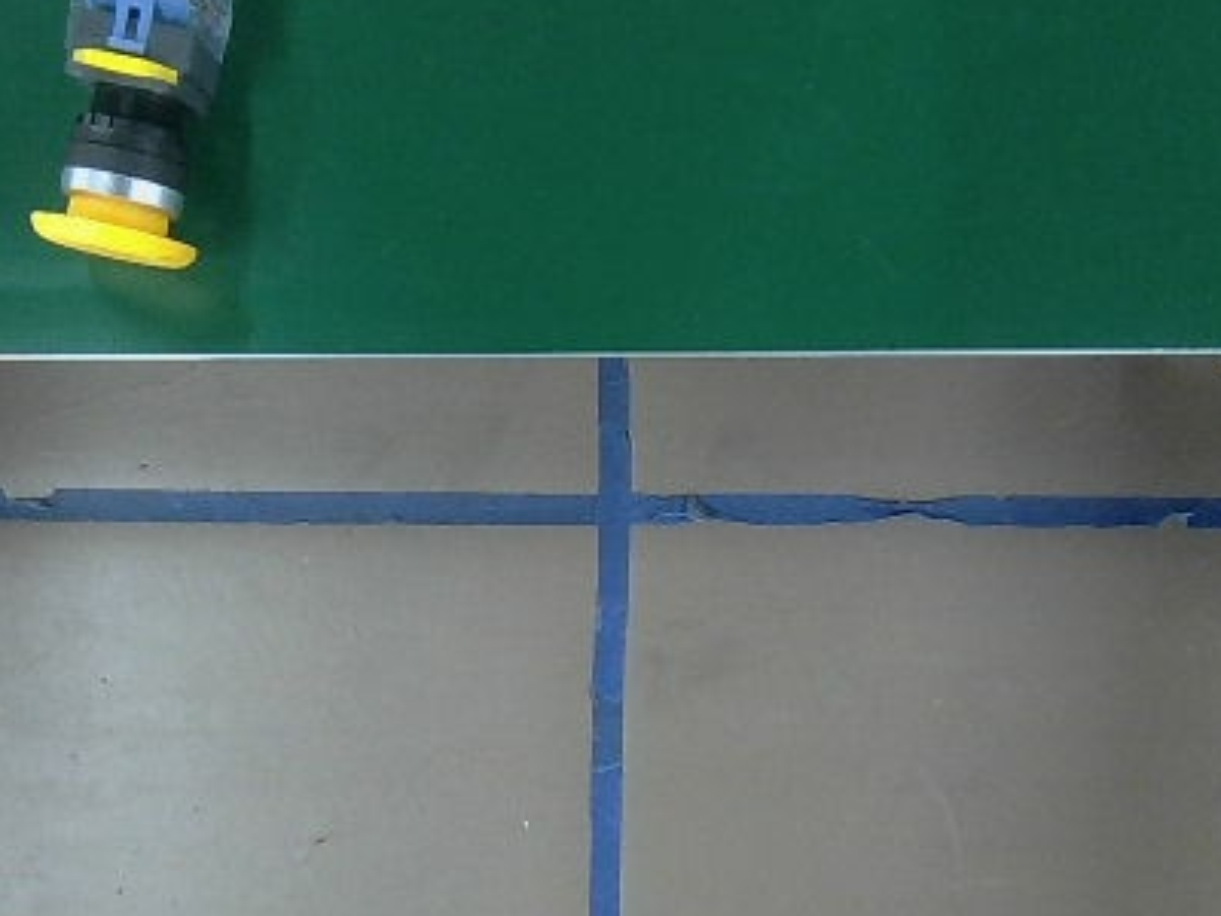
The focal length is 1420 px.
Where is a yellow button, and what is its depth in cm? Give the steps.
Pixel: (132, 120)
Opposite edges: (79, 76), (211, 98)
Span in pixels = sqrt((211 - 79)**2 + (98 - 76)**2) = 134 px
Real span ~ 3.1 cm
Depth = focal length * real span / span in pixels = 1420 * 3.1 / 134 = 32.9 cm
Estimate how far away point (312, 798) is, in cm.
46.0
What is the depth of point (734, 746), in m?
0.459
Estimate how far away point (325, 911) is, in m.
0.466
